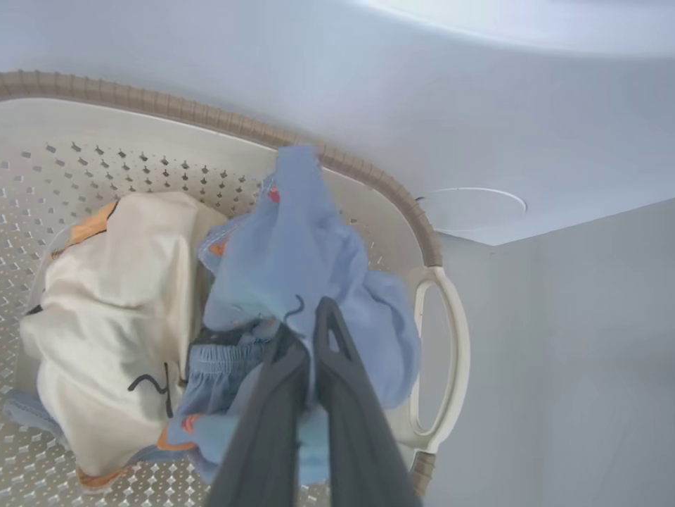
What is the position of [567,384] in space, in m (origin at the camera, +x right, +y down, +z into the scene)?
(0.307, 0.176, 0.477)

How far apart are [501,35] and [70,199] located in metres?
0.269

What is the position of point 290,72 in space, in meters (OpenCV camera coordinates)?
(-0.022, -0.087, 0.164)

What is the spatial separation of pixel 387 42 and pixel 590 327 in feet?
1.831

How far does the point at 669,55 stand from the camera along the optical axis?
0.487ft

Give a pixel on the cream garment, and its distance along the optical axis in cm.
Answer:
(119, 282), 20.0 cm

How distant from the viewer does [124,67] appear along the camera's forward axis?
0.160 meters

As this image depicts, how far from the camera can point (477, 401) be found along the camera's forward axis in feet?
1.329

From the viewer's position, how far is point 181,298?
0.683 ft

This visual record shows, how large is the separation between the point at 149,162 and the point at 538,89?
220 millimetres

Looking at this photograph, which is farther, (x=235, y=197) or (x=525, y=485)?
(x=525, y=485)

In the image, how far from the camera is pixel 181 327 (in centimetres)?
20.7

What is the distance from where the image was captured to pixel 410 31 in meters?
0.142

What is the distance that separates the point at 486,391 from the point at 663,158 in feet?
0.964

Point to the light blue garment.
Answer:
(302, 253)

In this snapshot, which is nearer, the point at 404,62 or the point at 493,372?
the point at 404,62

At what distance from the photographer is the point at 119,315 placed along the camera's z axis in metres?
0.198

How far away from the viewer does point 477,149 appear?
227 millimetres

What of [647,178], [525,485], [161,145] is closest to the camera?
[161,145]
